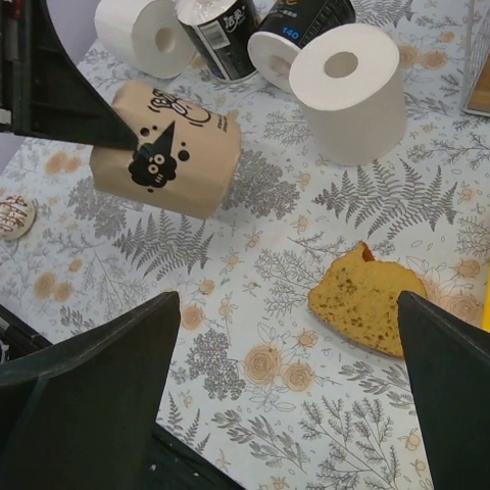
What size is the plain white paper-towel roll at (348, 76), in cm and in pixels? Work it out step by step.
Actual size ≈ 14.3 cm
Opposite edges: (327, 32), (385, 154)
Size in pixels = sqrt((385 - 327)^2 + (154 - 32)^2) = 135 px
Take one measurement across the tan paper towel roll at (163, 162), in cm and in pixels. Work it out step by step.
Actual size ≈ 9.8 cm
Opposite edges: (147, 203), (187, 101)
Size in pixels = sqrt((187 - 147)^2 + (203 - 101)^2) = 110 px
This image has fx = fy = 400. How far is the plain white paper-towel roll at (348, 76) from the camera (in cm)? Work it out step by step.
Distance = focal length * actual size / size in pixels = 400 * 14.3 / 135 = 42.4 cm
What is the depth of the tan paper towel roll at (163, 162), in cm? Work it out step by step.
Distance = focal length * actual size / size in pixels = 400 * 9.8 / 110 = 35.6 cm
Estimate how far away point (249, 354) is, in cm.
42.7
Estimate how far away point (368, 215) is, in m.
0.441
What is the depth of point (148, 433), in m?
0.119
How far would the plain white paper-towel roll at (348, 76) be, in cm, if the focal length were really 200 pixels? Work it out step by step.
Distance = focal length * actual size / size in pixels = 200 * 14.3 / 135 = 21.2 cm
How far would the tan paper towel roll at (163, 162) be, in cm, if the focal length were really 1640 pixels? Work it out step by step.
Distance = focal length * actual size / size in pixels = 1640 * 9.8 / 110 = 146.1 cm
